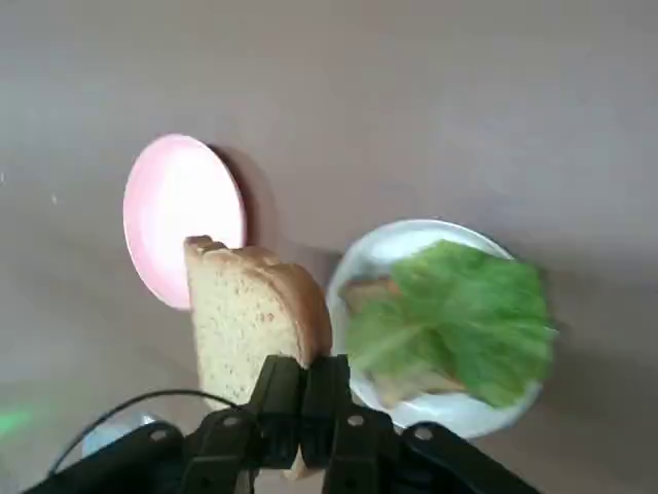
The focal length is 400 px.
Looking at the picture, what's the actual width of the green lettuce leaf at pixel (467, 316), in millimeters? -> 132 mm
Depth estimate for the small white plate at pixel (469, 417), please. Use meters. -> 0.326 m
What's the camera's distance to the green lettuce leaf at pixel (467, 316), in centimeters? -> 29.0 cm
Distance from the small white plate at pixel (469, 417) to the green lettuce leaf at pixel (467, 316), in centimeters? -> 9.7 cm
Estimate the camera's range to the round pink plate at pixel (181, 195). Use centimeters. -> 47.7 cm
